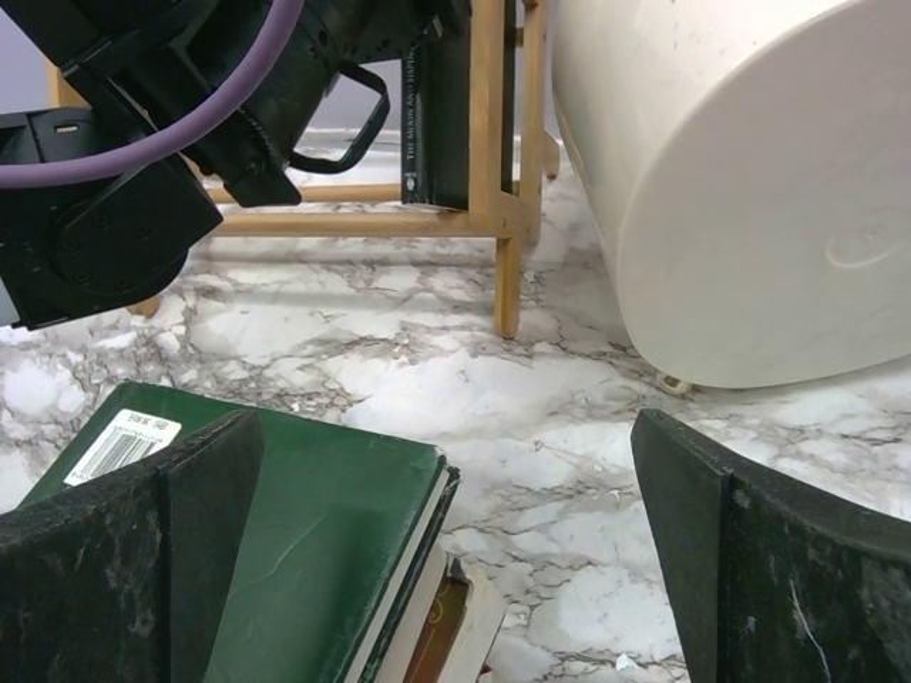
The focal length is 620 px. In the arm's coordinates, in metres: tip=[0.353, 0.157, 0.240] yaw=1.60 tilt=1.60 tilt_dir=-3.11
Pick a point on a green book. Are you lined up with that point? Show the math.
Green book: at (355, 487)
Where the gripper would land if lowered vertically: (552, 663)
Offset right in the image ≈ -0.032 m
Offset up in the image ≈ 0.000 m
Image right, in the arm's axes = (cos(yaw), sin(yaw)) = (cos(1.60), sin(1.60)) = (-0.029, 1.000)
Image up, in the arm's axes = (-sin(yaw), cos(yaw)) = (-1.000, -0.029)
Move = offset right · image right + offset up · image up = -0.032 · (-0.029, 1.000) + 0.000 · (-1.000, -0.029) = (0.001, -0.032) m
New position = tip + move = (0.353, 0.157) + (0.001, -0.032) = (0.354, 0.125) m
Distance to move = √(0.001² + (-0.032)²) = 0.032 m
Lined up (within 0.02 m)? 0.032 ≥ 0.02, so no
